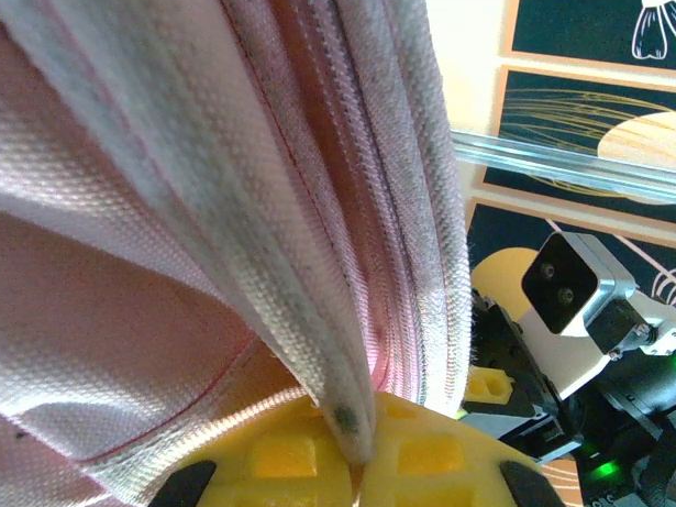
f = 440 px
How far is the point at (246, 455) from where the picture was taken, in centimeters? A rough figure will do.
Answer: Estimated at 7 centimeters.
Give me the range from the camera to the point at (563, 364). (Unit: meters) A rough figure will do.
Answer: Around 0.24 meters.
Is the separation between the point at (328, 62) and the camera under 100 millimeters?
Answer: yes
